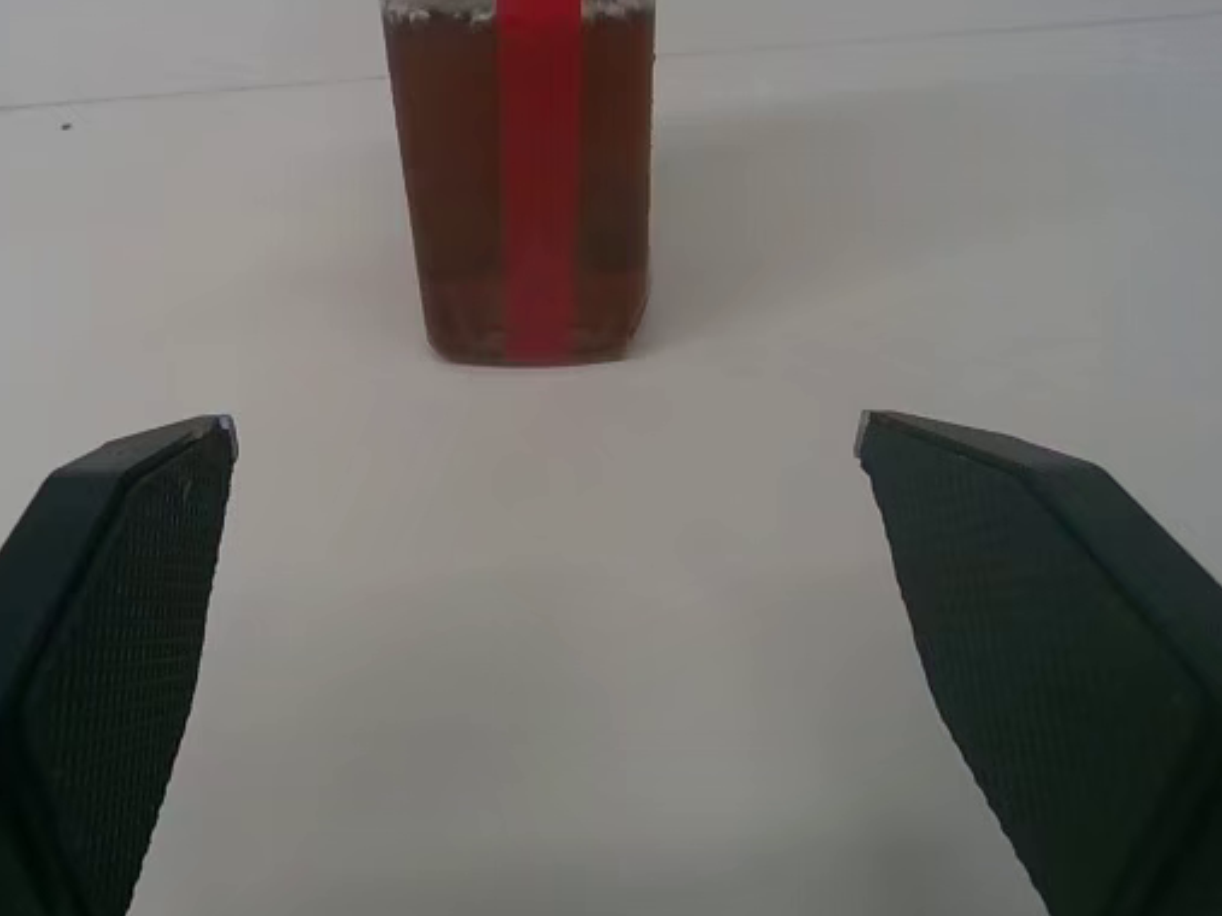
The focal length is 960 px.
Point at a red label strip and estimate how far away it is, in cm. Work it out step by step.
Position in the image: (545, 203)
Edges: (497, 73), (579, 73)
Span in pixels = 579 - 497 = 82 px
True span ≈ 1.4 cm
Depth = focal length · true span / span in pixels = 960 · 1.4 / 82 = 16.4 cm
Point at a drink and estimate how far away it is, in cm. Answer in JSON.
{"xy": [442, 54], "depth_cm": 15.8}
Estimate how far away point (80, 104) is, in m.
0.288
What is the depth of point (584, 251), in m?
0.177
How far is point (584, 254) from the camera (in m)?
0.177
